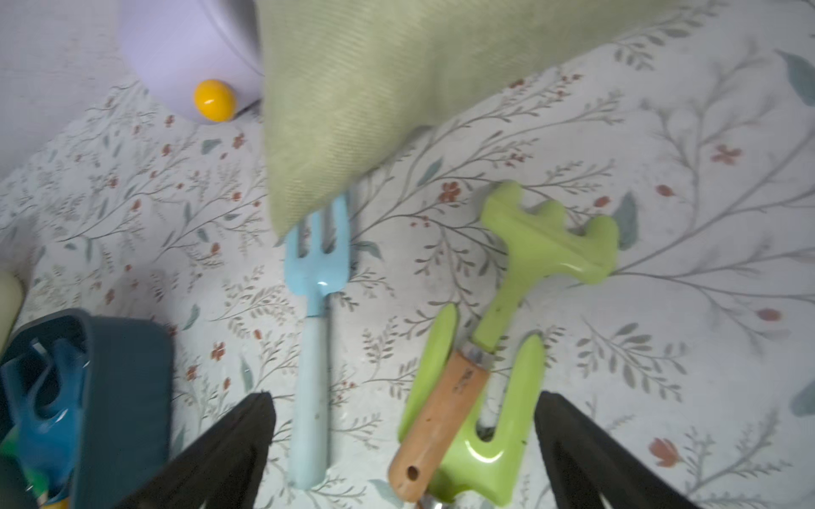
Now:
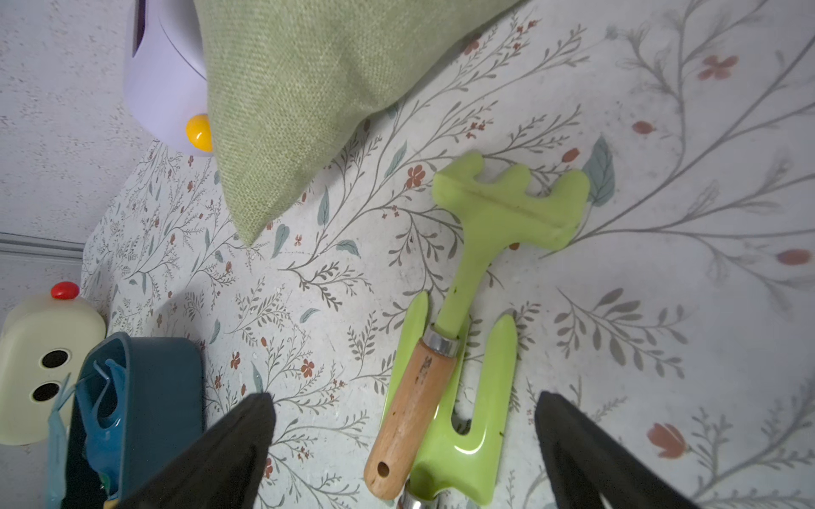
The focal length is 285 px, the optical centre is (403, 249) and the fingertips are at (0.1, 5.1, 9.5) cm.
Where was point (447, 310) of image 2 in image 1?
[486, 326]
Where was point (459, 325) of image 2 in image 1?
[495, 341]
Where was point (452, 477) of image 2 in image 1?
[471, 481]
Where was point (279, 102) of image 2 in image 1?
[363, 103]
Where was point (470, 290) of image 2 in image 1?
[511, 310]
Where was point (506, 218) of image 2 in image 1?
[553, 250]
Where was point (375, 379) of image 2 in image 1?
[391, 384]
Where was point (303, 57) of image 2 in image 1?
[400, 66]
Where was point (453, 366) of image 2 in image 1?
[487, 378]
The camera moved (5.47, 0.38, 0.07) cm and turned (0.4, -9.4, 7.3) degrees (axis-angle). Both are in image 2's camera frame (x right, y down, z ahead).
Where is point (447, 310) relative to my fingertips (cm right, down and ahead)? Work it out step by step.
Match in image 1: (486, 326)
Lens distortion: small
Corrected for the turn = (486, 326) rotated by (-0.4, 9.4, -7.3) degrees = (550, 318)
Shift in x = 550 - 447 = 103 px
Pixels from centre = 550 - 403 = 147 px
Depth = (focal length * move right - pixels from centre * move ahead) / shift = (285 * 5.47 - 147 * 0.07) / 103 = (1558.95 - 10.29) / 103 = 1548.66 / 103 = 15.0 cm
Right of the camera ≈ 2.3 cm
Down from the camera ≈ 3.0 cm
From the fingertips = (right, down, depth) - fingertips = (2.3, 3.0, 15.0) - (0.1, 5.1, 9.5) = (2.2, -2.1, 5.5) cm
Between the fingers? no
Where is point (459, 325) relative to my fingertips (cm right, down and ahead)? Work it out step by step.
Match in image 1: (495, 341)
Lens distortion: small
Corrected for the turn = (495, 341) rotated by (-0.4, 9.4, -7.3) degrees = (563, 334)
Shift in x = 563 - 459 = 104 px
Pixels from centre = 563 - 403 = 160 px
Depth = (focal length * move right - pixels from centre * move ahead) / shift = (285 * 5.47 - 160 * 0.07) / 104 = (1558.95 - 11.2) / 104 = 1547.75 / 104 = 14.9 cm
Right of the camera ≈ 2.9 cm
Down from the camera ≈ 3.7 cm
From the fingertips = (right, down, depth) - fingertips = (2.9, 3.7, 14.9) - (0.1, 5.1, 9.5) = (2.8, -1.4, 5.4) cm
Between the fingers? no
